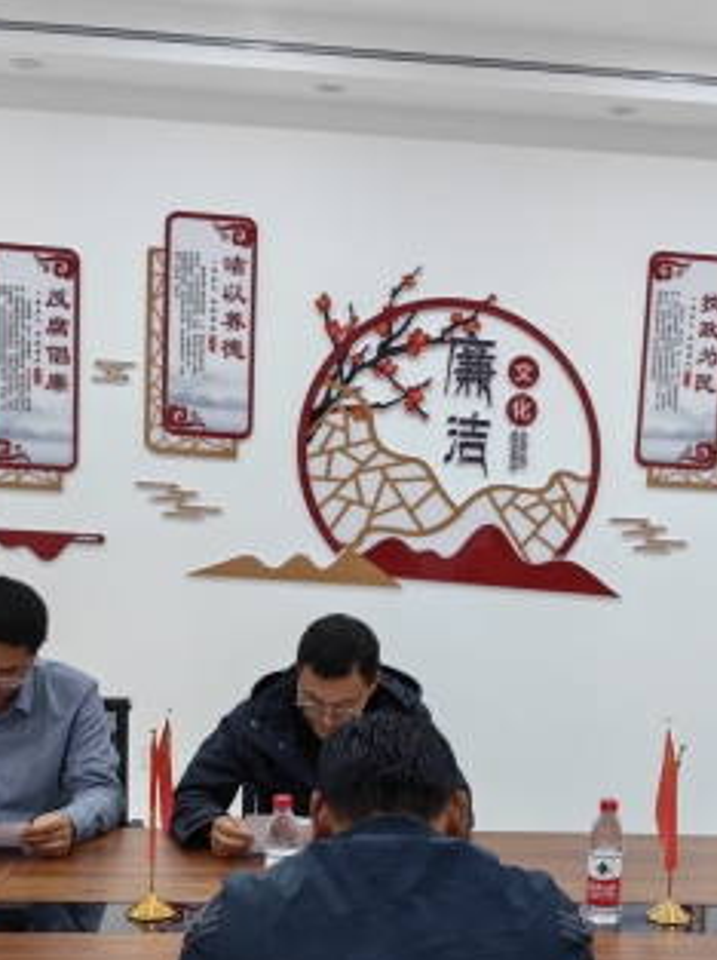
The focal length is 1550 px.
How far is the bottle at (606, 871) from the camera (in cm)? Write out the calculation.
Opposite edges: (608, 798), (601, 927)
Physical size ≈ 23.4 cm
Apparent size = √((608 − 601)² + (927 − 798)²) = 129 px
Depth = focal length × physical size ÷ apparent size = 1550 × 23.4 ÷ 129 = 281.2 cm
